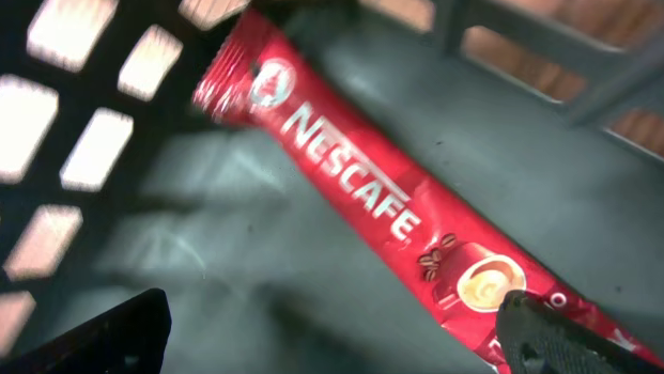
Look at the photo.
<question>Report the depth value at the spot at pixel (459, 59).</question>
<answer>0.100m</answer>
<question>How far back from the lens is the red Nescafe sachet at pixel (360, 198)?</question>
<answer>0.102m</answer>
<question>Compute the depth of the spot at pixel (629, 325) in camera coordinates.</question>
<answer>0.090m</answer>
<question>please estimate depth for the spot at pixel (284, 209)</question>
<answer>0.117m</answer>
